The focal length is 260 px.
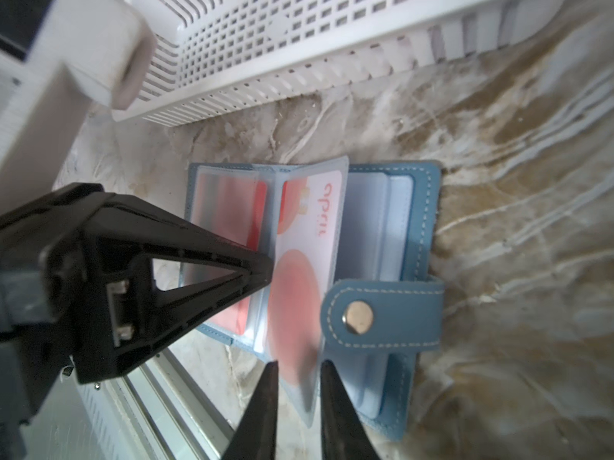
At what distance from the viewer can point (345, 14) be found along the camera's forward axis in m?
0.13

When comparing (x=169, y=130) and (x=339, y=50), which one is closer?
(x=339, y=50)

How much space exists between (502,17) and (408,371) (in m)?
0.12

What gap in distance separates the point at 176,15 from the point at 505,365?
0.29m

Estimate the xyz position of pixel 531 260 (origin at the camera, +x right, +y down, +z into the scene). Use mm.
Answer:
(74, 10, 88)

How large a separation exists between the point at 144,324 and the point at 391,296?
0.345 feet

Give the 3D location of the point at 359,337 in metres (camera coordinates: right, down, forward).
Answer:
(0.016, 0.031, 0.081)

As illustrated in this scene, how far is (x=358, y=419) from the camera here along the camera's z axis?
0.221ft

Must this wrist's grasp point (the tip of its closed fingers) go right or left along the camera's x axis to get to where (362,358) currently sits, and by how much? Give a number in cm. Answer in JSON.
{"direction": "right", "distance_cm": 2.7}

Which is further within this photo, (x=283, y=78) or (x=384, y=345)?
(x=283, y=78)

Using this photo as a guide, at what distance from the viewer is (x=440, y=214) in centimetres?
10.3

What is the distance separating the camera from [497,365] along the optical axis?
91 millimetres

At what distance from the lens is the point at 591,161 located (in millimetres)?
82

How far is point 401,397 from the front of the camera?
102mm

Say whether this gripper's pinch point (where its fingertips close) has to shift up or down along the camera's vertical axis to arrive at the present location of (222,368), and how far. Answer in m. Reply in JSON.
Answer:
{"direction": "down", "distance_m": 0.035}

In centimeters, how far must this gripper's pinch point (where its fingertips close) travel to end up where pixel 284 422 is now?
6.4

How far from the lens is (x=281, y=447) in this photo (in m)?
0.14

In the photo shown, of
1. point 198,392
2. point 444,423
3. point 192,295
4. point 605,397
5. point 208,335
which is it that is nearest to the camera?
point 605,397

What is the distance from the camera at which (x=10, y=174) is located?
7.9cm

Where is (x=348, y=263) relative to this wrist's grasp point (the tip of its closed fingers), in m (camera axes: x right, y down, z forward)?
(0.022, -0.036, 0.021)

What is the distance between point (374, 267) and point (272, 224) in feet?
0.20

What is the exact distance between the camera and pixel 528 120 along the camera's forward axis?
90mm

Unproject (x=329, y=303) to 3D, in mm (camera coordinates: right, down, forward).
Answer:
(7, 21, 80)

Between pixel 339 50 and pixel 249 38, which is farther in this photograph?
pixel 249 38

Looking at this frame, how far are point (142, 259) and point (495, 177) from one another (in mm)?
136

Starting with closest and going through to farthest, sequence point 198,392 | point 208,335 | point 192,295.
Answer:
point 192,295, point 208,335, point 198,392

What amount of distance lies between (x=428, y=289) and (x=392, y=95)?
0.08 meters
